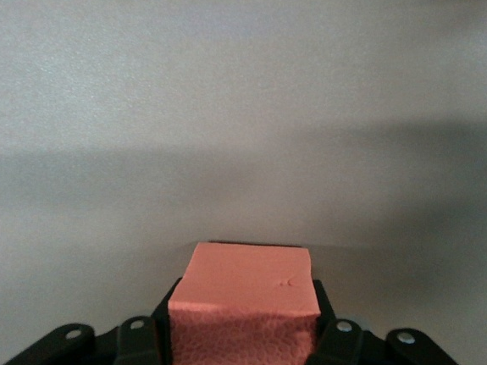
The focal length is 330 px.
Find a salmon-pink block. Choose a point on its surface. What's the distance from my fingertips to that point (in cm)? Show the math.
Where the fingertips would meet: pixel (248, 305), depth ≈ 16.4 cm
Salmon-pink block: pixel (245, 309), depth ≈ 12.2 cm
Ahead = object depth - fingertip depth = 12.2 - 16.4 = -4.2 cm
Right of the fingertips ≈ 0.1 cm
Down from the fingertips ≈ -1.4 cm
Total distance = √(ahead² + right² + down²) = √((-4.2)² + 0.1² + (-1.4)²) = 4.4 cm
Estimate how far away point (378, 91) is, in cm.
17.1
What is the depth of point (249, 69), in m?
0.167
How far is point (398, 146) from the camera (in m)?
0.176
